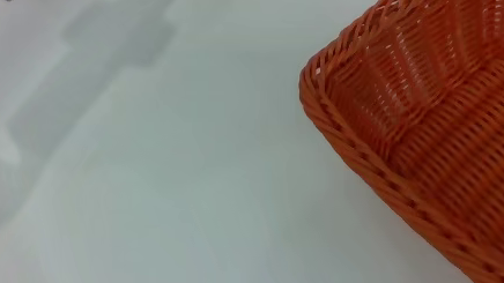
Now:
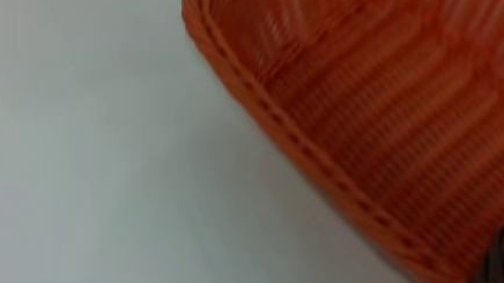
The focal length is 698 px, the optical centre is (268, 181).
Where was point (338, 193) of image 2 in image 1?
[461, 251]
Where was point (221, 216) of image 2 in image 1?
[353, 281]
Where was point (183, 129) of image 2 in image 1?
[313, 200]
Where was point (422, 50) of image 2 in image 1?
out of view
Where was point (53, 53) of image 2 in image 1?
[196, 140]
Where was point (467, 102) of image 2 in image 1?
out of view
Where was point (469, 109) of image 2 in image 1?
out of view
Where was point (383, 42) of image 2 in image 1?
out of view
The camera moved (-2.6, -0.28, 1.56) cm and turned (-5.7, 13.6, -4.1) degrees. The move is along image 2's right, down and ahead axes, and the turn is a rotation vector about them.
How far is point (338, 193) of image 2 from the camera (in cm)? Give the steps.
In image 1: (461, 251)
Lens distortion: small
With the camera's turn undone = (461, 251) rotated by (5.7, -13.6, 4.1) degrees = (287, 187)
Parallax in x = 287 - 338 = -51 px
Pixels from centre = 287 - 268 = 19 px
Depth = (focal length · move right - pixels from centre · move ahead) / parallax = (698 · (-2.6) - 19 · 1.56) / (-51) = (-1814.8 - 29.64) / (-51) = -1844.44 / (-51) = 36.2 cm
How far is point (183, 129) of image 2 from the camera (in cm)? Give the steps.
In image 1: (313, 200)
Lens distortion: small
With the camera's turn undone = (313, 200) rotated by (5.7, -13.6, 4.1) degrees = (147, 127)
Parallax in x = 147 - 183 = -36 px
Pixels from centre = 147 - 268 = -121 px
Depth = (focal length · move right - pixels from centre · move ahead) / parallax = (698 · (-2.6) - (-121) · 1.56) / (-36) = (-1814.8 - (-188.76)) / (-36) = -1626.04 / (-36) = 45.2 cm
